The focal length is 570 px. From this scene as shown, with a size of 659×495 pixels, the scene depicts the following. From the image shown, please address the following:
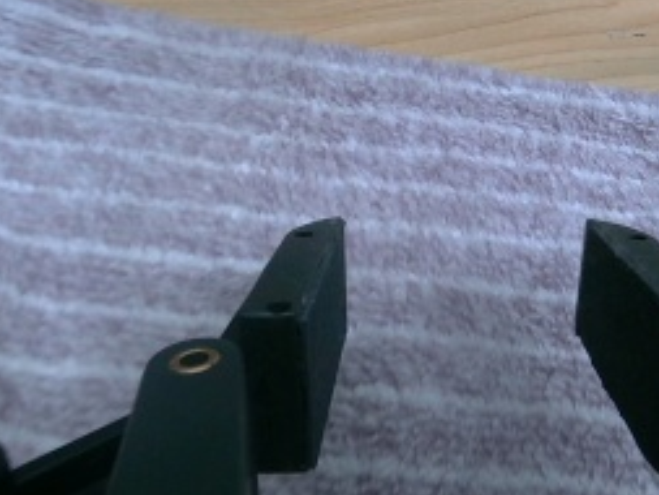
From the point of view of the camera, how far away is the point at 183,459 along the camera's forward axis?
0.179 ft

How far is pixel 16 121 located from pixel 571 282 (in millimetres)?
161

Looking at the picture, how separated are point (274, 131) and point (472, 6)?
98 millimetres

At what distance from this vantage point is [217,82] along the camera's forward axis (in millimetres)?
182

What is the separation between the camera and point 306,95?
180 millimetres

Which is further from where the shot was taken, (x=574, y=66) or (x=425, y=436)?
(x=574, y=66)

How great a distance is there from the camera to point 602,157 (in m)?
0.17

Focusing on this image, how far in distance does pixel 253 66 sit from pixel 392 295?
0.09m

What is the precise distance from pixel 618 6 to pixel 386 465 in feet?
0.66

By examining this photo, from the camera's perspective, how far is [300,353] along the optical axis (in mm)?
74

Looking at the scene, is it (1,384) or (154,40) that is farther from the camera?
(154,40)

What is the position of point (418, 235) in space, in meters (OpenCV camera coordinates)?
(0.025, -0.003, 0.154)

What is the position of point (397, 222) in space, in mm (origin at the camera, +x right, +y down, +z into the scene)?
(19, -7, 156)

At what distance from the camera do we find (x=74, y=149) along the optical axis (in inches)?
6.58

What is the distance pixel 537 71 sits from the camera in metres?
0.19

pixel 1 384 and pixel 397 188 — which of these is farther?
pixel 397 188

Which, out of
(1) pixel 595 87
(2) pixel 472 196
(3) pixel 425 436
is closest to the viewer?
(3) pixel 425 436

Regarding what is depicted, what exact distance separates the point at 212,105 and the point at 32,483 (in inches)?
5.12

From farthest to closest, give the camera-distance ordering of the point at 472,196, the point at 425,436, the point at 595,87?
1. the point at 595,87
2. the point at 472,196
3. the point at 425,436

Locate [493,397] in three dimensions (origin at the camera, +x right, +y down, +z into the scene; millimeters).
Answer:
(40, 36, 133)

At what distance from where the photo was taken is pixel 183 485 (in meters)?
0.05

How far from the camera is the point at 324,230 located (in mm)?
99
